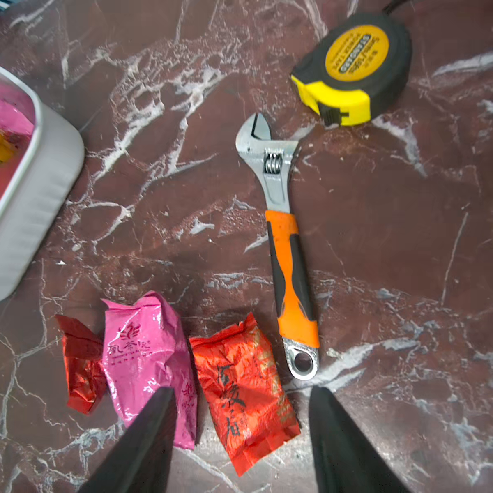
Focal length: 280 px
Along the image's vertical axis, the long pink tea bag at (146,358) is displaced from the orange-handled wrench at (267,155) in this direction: down.
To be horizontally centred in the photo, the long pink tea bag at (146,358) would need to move right.
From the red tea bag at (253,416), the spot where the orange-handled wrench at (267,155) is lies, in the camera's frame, 1.4 cm to the right, 18.1 cm up and 4.3 cm forward.
